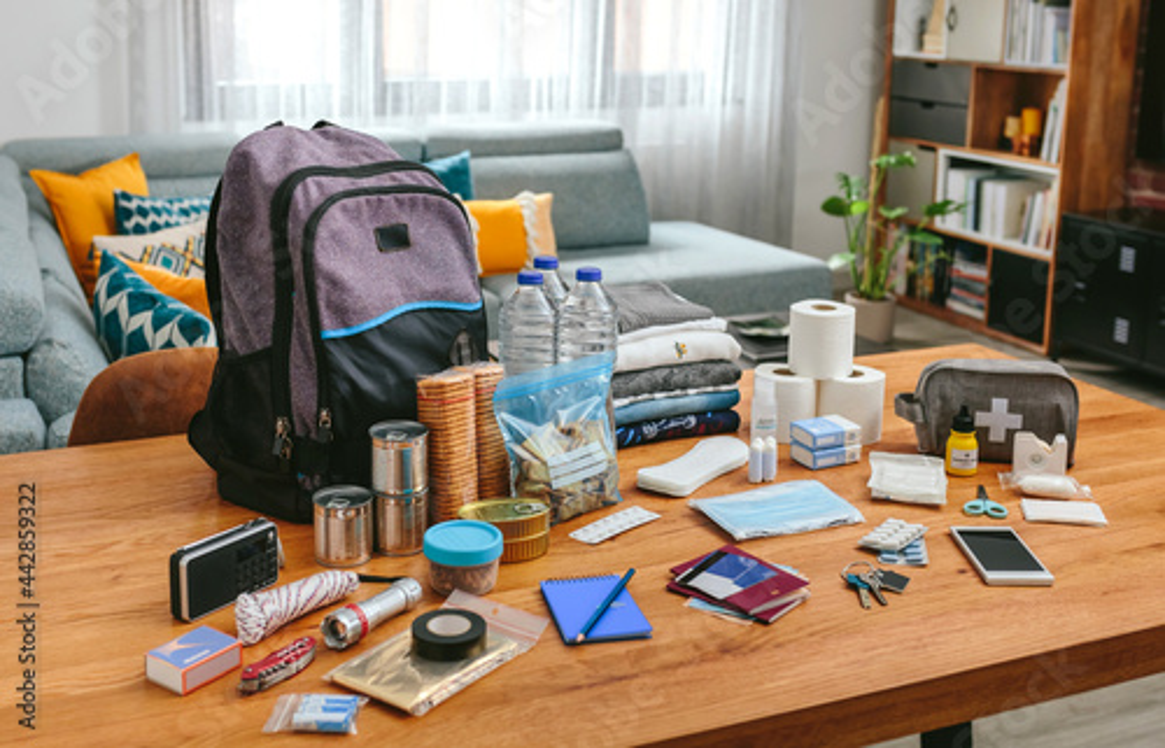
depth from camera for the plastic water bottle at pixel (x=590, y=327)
2110 millimetres
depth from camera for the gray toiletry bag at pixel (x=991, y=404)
2185 millimetres
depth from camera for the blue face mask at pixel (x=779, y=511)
2032 millimetres
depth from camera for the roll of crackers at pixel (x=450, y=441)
1940 millimetres
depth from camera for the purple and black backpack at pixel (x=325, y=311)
1944 millimetres
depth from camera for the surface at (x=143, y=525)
1984 millimetres
